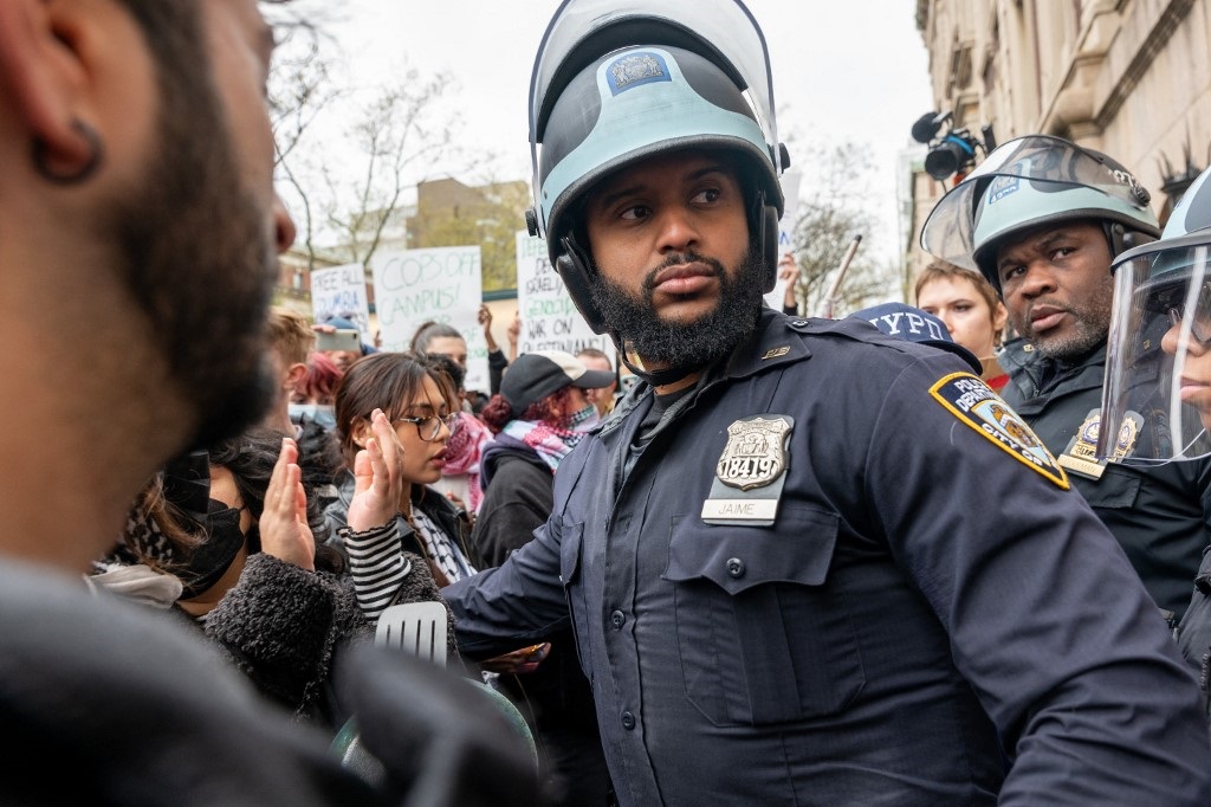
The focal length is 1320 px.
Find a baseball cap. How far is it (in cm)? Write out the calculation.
Position in the image: (915, 329)
Endpoints: (854, 311), (982, 366)
Size in pixels = sqrt((982 - 854)^2 + (366 - 311)^2) = 139 px
Physical size ≈ 20.9 cm
Depth = focal length * physical size / size in pixels = 1320 * 20.9 / 139 = 198.5 cm
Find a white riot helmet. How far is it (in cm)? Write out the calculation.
Position in the image: (1035, 202)
Endpoints: (925, 221), (1139, 184)
Size in pixels = sqrt((1139 - 925)^2 + (221 - 184)^2) = 217 px
Physical size ≈ 31.6 cm
Depth = focal length * physical size / size in pixels = 1320 * 31.6 / 217 = 192.2 cm
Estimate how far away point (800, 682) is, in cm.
119.0
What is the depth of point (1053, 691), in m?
1.100
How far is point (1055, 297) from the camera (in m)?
1.892
